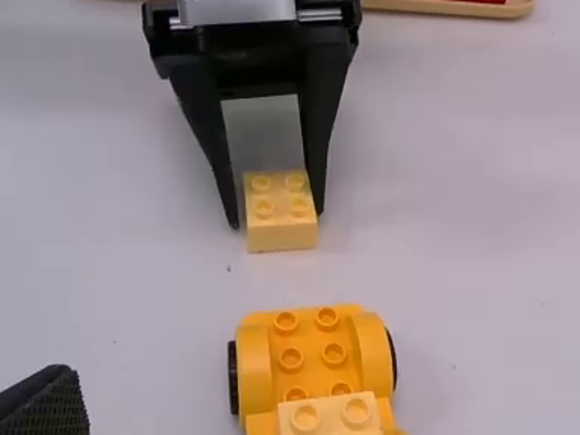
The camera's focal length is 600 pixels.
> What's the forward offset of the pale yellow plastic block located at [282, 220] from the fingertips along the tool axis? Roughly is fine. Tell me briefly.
Something like 167 millimetres.
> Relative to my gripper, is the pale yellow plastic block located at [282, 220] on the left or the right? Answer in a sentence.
I'd say left.
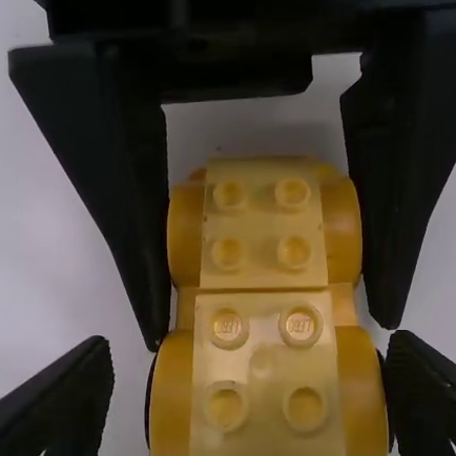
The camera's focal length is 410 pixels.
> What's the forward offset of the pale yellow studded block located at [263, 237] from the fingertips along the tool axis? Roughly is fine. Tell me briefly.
Something like 21 millimetres.
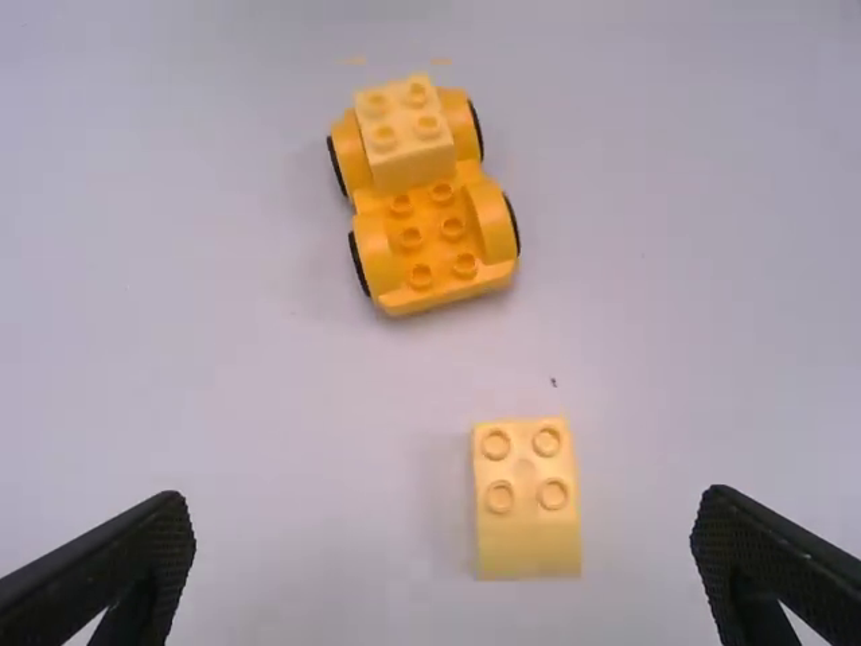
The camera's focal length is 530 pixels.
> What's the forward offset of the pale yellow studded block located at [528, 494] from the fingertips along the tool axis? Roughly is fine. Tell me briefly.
Something like 51 millimetres.
